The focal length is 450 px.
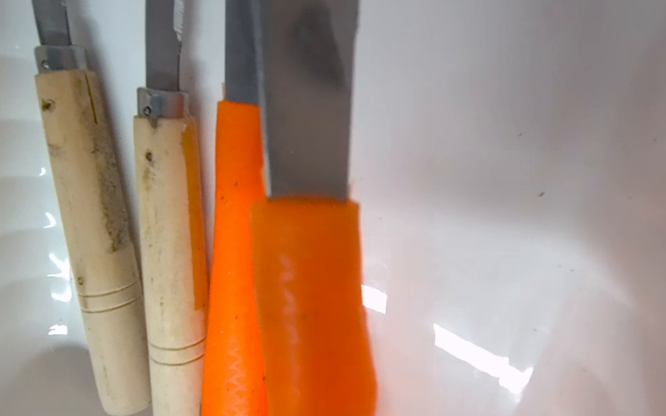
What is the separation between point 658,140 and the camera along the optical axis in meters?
0.122

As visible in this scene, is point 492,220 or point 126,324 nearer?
point 492,220

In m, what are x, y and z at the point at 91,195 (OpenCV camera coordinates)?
(-0.090, -0.004, 0.169)

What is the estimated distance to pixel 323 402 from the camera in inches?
2.90

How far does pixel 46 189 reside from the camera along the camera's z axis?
7.63 inches

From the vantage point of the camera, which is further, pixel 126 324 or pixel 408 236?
pixel 126 324

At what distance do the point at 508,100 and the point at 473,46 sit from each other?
17mm

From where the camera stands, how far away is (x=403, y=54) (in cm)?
13.9

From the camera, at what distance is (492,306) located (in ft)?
0.473

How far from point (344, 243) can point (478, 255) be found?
83 mm

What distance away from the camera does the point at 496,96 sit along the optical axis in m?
0.132

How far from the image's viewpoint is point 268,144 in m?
0.070

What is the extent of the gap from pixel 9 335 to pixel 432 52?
209 millimetres

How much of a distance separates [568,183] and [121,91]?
0.157 metres

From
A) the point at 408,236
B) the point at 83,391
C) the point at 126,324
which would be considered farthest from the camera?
the point at 83,391

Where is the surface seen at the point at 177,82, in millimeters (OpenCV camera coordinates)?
(-53, -39, 156)

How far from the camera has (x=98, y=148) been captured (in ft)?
0.557

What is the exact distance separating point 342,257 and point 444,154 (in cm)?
7.8

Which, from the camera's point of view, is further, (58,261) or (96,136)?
(58,261)

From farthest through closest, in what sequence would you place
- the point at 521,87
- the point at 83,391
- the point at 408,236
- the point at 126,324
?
the point at 83,391
the point at 126,324
the point at 408,236
the point at 521,87

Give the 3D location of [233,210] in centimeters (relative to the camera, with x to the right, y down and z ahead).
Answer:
(-3.4, 0.1, 15.4)

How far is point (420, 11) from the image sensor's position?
0.135m

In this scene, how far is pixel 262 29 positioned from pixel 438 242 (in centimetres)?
9.9
